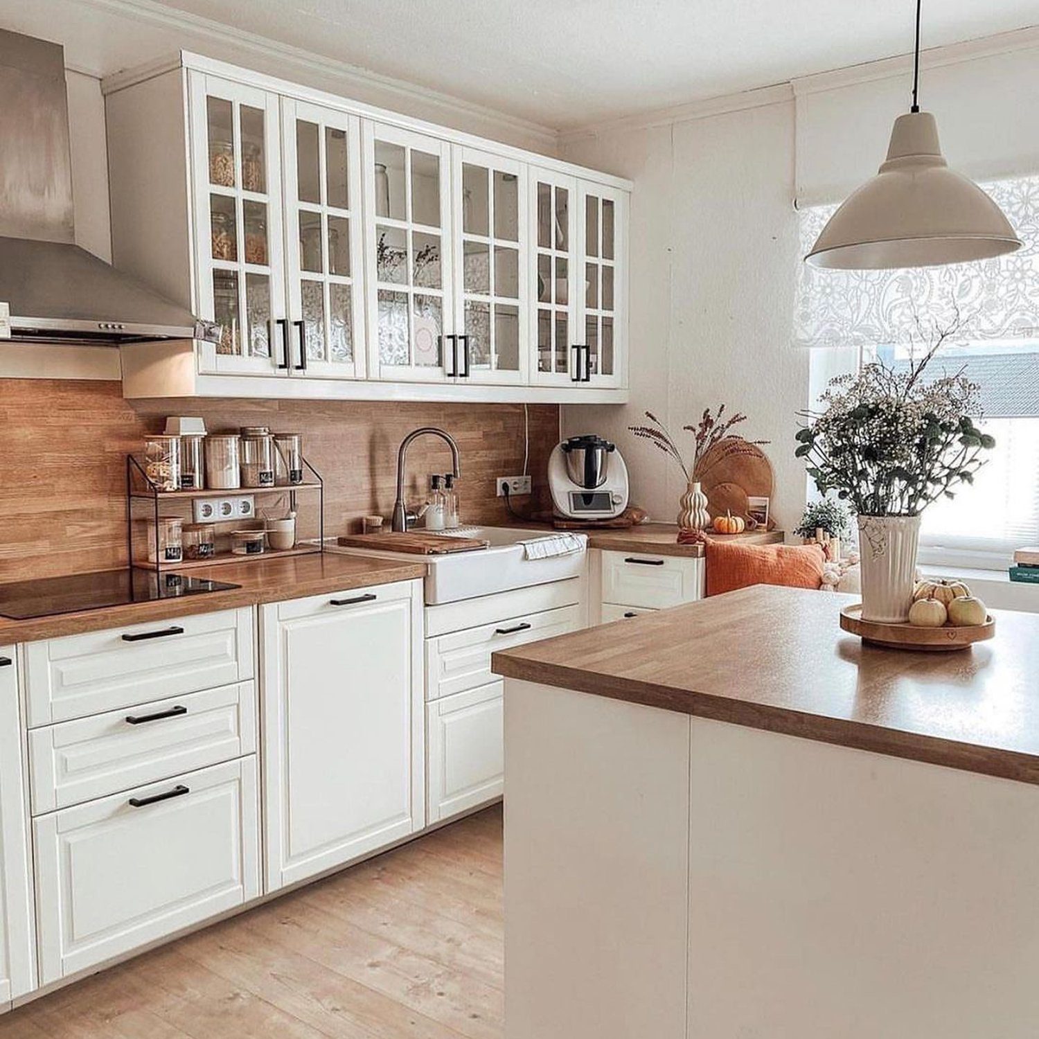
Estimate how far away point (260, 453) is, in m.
3.326
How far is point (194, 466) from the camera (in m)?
3.164
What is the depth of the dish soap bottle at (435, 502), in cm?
394.9
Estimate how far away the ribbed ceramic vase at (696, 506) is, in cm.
392.4
